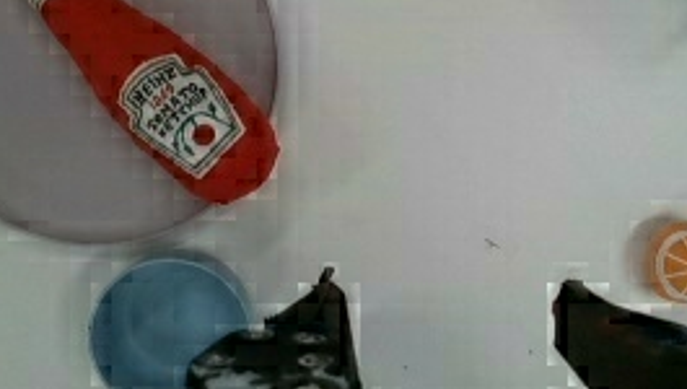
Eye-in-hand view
The table at (465, 63) — depth?
=> Approx. 52.8 cm
How far does the point at (397, 213) lie from the point of view of this shot?
=> Approx. 52.2 cm
What's the camera depth reading for the point at (623, 3)?
=> Approx. 53.8 cm
Does the point at (143, 328) sit beyond the 100 cm mark from the camera?
=> No
In this picture, how far from the camera is the point at (460, 159)?
=> Approx. 52.8 cm
Depth to the point at (29, 341), please.
=> Approx. 49.9 cm
distance the point at (143, 328) and the table at (465, 63)
=> Approx. 26.8 cm
